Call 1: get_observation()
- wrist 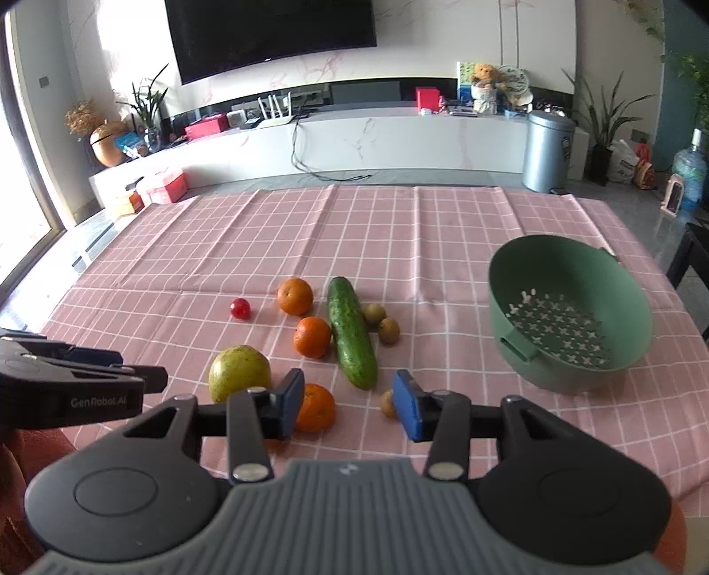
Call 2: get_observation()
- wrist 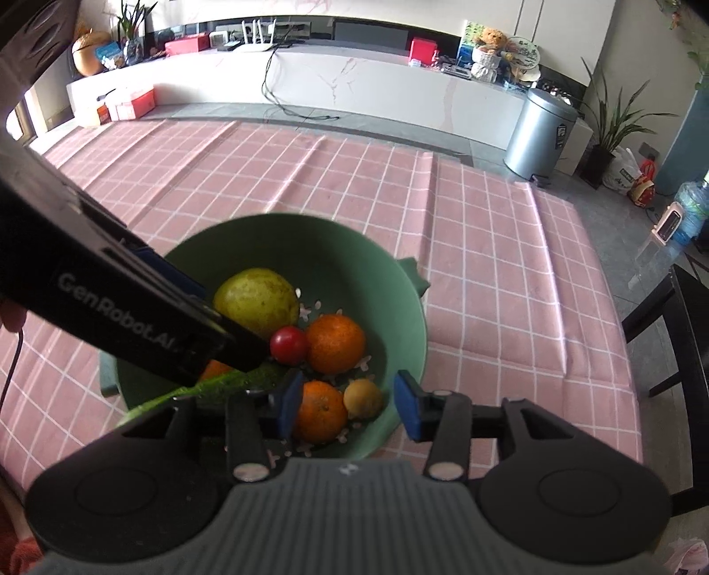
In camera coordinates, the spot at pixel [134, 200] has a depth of 0.37m.
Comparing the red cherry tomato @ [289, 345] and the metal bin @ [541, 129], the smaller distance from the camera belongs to the red cherry tomato.
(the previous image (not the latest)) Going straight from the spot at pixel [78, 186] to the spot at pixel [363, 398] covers 2.97m.
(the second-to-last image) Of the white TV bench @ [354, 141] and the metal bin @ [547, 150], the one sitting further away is the white TV bench.
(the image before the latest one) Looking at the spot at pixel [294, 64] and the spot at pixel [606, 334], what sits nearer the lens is the spot at pixel [606, 334].
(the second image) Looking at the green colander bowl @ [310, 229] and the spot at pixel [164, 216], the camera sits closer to the green colander bowl @ [310, 229].
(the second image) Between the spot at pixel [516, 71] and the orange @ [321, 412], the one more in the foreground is the orange @ [321, 412].
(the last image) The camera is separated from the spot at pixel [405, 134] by 1.39m.
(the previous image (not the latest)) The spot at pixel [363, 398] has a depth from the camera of 0.32m.
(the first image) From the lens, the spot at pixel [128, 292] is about 0.49m away.
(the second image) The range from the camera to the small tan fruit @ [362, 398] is 0.21m.
